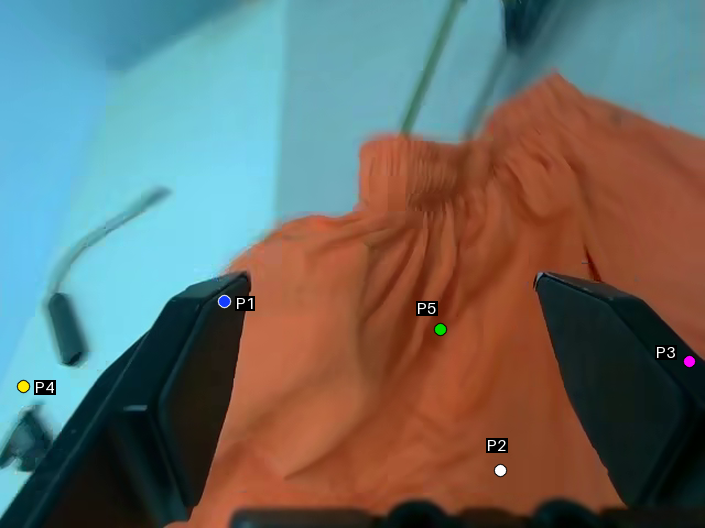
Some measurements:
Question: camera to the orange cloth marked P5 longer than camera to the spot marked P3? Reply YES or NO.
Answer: YES

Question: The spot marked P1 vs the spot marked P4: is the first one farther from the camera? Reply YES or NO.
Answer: NO

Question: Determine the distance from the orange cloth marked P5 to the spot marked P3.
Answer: about 203 millimeters

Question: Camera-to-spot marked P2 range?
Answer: about 224 millimeters

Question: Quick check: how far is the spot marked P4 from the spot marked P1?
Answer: about 569 millimeters

